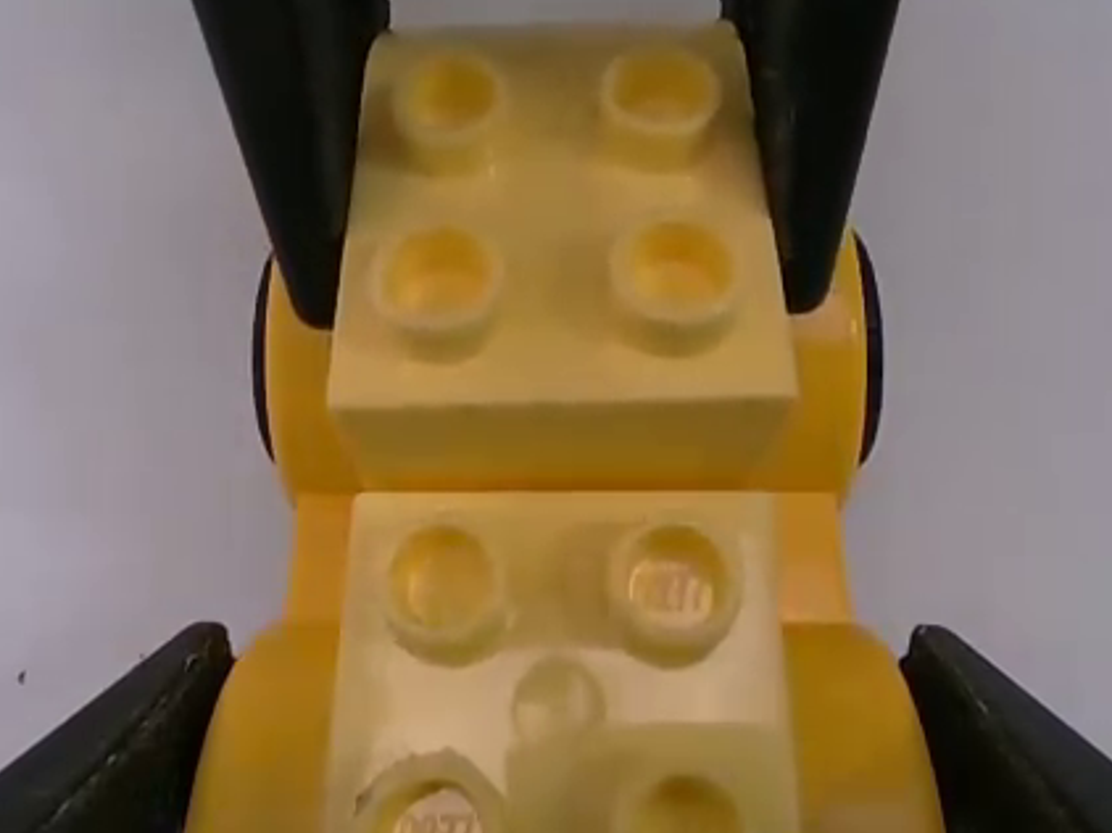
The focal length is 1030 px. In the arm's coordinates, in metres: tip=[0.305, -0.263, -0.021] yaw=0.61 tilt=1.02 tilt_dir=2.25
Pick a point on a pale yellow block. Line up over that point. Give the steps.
Pale yellow block: at (562, 726)
Spot straight below the gripper: (557, 686)
Offset right in the image ≈ 0.003 m
Offset up in the image ≈ -0.008 m
Image right, in the arm's axes = (cos(yaw), sin(yaw)) = (cos(0.61), sin(0.61)) = (0.820, 0.573)
Image up, in the arm's axes = (-sin(yaw), cos(yaw)) = (-0.573, 0.820)
Move = offset right × image right + offset up × image up = 0.003 × (0.820, 0.573) + (-0.008) × (-0.573, 0.820) = (0.007, -0.005) m
Target = tip + move = (0.305, -0.263) + (0.007, -0.005) = (0.312, -0.268) m
Distance to move = √(0.007² + (-0.005)²) = 0.009 m
Lined up to begin with (within 0.02 m)? 0.009 < 0.02, so yes
